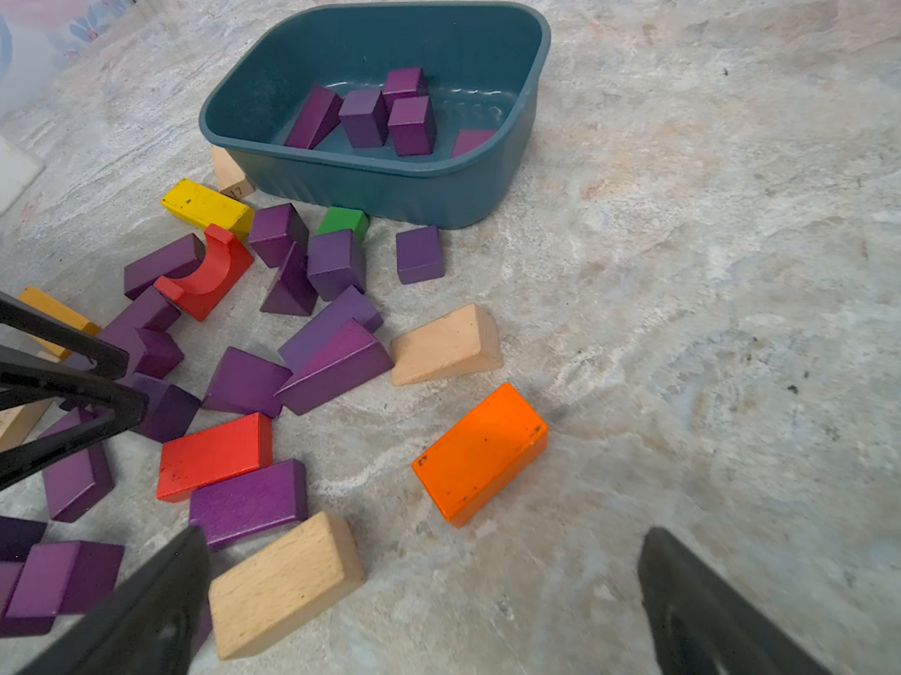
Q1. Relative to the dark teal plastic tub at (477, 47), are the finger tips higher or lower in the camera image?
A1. lower

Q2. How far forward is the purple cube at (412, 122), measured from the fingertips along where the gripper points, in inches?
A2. approx. 12.1 inches

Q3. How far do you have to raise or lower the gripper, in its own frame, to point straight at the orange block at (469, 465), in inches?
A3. 3.2 inches down

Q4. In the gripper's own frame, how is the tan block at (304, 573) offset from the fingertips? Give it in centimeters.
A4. 6.4 centimeters left; 11.6 centimeters down; 7.1 centimeters forward

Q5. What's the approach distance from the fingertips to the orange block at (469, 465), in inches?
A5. approx. 4.0 inches

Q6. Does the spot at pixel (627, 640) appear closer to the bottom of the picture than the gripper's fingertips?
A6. yes

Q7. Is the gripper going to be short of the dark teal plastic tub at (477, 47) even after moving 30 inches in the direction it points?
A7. no

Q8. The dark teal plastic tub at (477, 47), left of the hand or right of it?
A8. right

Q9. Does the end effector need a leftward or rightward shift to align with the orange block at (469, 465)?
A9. right

